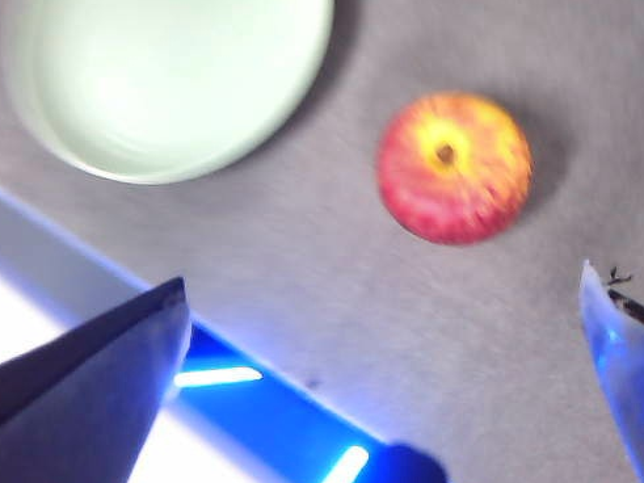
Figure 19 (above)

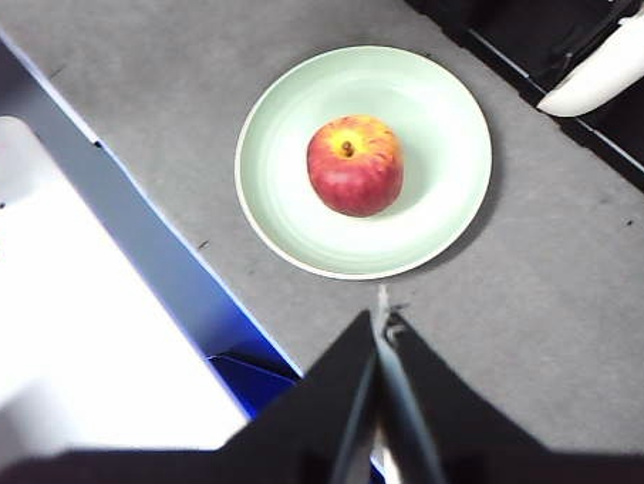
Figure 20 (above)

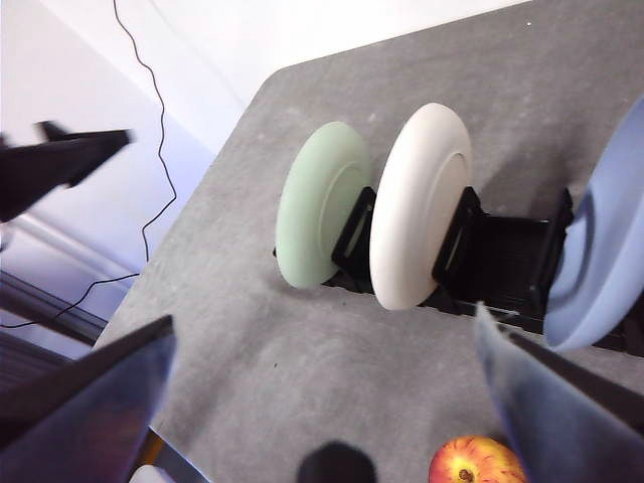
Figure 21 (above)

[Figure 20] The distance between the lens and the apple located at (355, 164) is 0.448 m.
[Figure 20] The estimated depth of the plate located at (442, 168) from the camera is 0.509 m.
